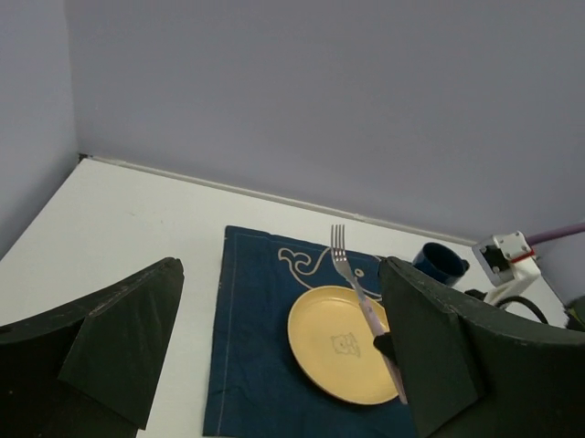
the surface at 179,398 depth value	42 centimeters
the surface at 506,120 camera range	72 centimeters
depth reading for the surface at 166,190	70 centimeters
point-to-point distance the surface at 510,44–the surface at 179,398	77 centimeters
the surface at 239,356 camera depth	48 centimeters
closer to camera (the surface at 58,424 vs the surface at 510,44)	The surface at 58,424
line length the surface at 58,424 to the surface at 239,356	43 centimeters
